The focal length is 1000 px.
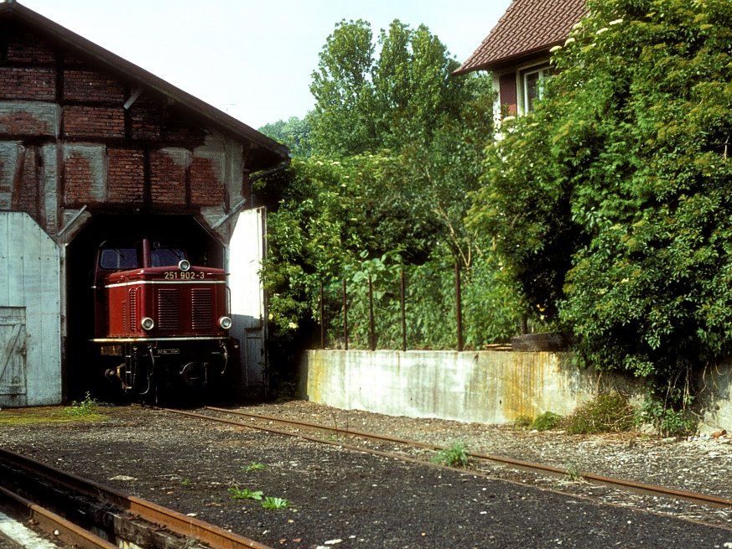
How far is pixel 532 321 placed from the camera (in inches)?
569

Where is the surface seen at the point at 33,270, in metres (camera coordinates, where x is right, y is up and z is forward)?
(-6.62, 0.08, 20.01)

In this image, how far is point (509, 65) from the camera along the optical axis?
83.8 feet

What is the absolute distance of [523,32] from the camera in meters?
25.7

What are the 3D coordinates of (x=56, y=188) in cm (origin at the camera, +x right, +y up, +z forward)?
(-624, 174, 2028)

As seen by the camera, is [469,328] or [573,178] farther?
[469,328]

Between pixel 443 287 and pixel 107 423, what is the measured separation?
19.3 feet

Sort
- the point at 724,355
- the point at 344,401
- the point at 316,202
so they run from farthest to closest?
the point at 316,202
the point at 344,401
the point at 724,355

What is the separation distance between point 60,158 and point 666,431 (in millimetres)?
13621

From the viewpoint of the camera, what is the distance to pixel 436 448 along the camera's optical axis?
11376mm

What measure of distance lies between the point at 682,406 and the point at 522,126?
432 cm

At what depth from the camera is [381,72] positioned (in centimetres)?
5968

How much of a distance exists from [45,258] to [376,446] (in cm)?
1063

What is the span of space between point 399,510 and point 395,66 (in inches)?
2083

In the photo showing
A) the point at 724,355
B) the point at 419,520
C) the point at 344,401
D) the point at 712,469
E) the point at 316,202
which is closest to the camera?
the point at 419,520

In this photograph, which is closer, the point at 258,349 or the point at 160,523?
the point at 160,523

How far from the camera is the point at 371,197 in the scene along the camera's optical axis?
27785mm

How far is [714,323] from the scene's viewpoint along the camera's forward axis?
1100 centimetres

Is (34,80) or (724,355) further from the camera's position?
(34,80)

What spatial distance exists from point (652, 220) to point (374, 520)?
606cm

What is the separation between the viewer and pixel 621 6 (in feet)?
42.5

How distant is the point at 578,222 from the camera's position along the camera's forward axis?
12661mm

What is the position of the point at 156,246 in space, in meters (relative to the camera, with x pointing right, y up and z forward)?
(-4.17, 0.57, 19.97)
